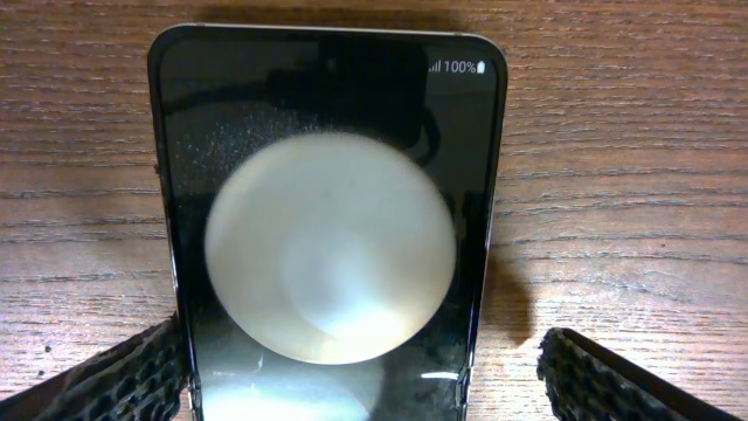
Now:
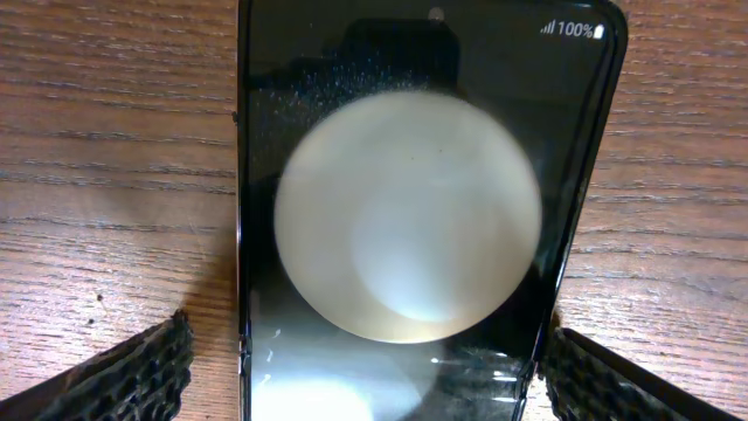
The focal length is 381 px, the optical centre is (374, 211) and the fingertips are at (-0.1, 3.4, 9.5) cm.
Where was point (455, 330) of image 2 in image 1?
[391, 346]
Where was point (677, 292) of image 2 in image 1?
[595, 291]
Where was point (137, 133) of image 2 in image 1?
[69, 189]
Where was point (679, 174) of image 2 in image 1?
[581, 185]
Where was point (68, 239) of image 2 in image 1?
[10, 295]
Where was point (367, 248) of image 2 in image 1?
[297, 279]
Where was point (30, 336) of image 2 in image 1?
out of view
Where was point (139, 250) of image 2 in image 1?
[84, 299]
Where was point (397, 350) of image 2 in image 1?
[341, 370]
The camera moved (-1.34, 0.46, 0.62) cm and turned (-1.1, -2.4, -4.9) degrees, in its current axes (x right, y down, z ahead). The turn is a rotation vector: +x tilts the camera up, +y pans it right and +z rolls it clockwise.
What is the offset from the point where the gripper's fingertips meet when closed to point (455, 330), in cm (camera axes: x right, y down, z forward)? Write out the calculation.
In image 1: (391, 346)
Lens distortion: small
Without the rotation = (391, 346) rotated by (1.1, 2.4, 4.9) degrees = (396, 340)
Parallax in x = 396 - 455 = -59 px
Pixels from centre = 396 - 374 = 22 px
Depth = (focal length * move right - pixels from centre * move ahead) / parallax = (381 * (-1.34) - 22 * 0.62) / (-59) = (-510.54 - 13.64) / (-59) = -524.18 / (-59) = 8.9 cm
Right of the camera = (x - centre x) * depth / focal length = (455 - 374) * 8.9 / 381 = 1.9 cm
Down from the camera = (y - centre y) * depth / focal length = (330 - 211) * 8.9 / 381 = 2.8 cm
From the fingertips = (right, down, depth) - fingertips = (1.9, 2.8, 8.9) - (-0.1, 3.4, 9.5) = (2.0, -0.6, -0.6) cm
Between the fingers? yes
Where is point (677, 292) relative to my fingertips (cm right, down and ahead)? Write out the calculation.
In image 1: (595, 291)
Lens distortion: small
Without the rotation = (595, 291) rotated by (1.1, 2.4, 4.9) degrees = (608, 305)
Parallax in x = 608 - 677 = -69 px
Pixels from centre = 608 - 374 = 234 px
Depth = (focal length * move right - pixels from centre * move ahead) / parallax = (381 * (-1.34) - 234 * 0.62) / (-69) = (-510.54 - 145.08) / (-69) = -655.62 / (-69) = 9.5 cm
Right of the camera ≈ 7.7 cm
Down from the camera ≈ 2.1 cm
From the fingertips = (right, down, depth) - fingertips = (7.7, 2.1, 9.5) - (-0.1, 3.4, 9.5) = (7.8, -1.3, 0.0) cm
Between the fingers? no
